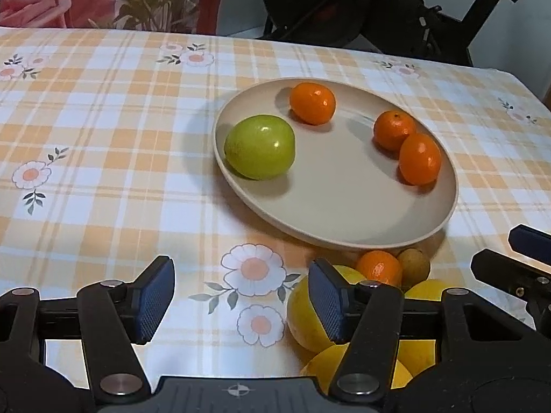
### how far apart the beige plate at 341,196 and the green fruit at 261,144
approximately 7 centimetres

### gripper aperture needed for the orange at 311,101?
approximately 4 centimetres

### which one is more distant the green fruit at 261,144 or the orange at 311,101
the orange

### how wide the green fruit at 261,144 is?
approximately 5 centimetres

